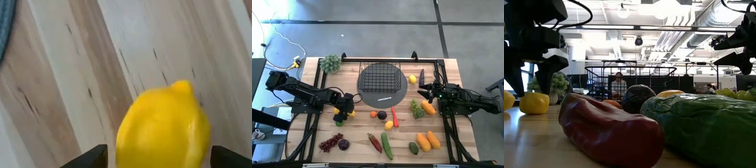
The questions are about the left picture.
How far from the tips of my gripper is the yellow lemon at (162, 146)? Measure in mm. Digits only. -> 9
